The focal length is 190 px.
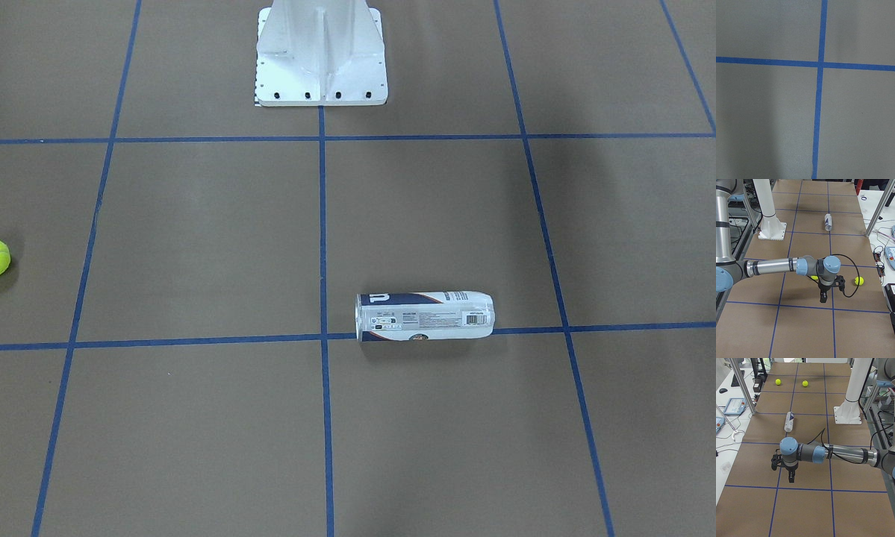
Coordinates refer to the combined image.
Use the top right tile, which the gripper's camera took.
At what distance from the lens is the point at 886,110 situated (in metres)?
0.350

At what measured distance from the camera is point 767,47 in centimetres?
33.1

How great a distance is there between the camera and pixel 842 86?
0.343m

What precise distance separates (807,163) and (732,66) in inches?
8.73

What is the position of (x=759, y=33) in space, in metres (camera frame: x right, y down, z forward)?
(-0.080, -0.098, 0.328)

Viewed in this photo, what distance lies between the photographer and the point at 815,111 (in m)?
0.345

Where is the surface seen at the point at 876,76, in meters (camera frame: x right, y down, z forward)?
(0.127, -0.023, 0.343)

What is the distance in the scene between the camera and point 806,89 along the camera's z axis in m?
0.341

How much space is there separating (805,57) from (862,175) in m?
0.246

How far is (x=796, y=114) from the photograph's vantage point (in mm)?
344

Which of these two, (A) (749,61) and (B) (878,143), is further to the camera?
(B) (878,143)

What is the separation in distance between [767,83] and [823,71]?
0.103 metres

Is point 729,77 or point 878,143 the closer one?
point 729,77

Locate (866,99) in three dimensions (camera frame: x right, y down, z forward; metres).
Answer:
(0.110, 0.018, 0.347)

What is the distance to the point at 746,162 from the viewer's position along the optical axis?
349mm

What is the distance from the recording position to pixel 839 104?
345 millimetres

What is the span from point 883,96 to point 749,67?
0.812ft

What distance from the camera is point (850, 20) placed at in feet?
1.087

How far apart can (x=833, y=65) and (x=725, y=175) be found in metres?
0.282

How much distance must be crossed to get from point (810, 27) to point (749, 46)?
112 millimetres
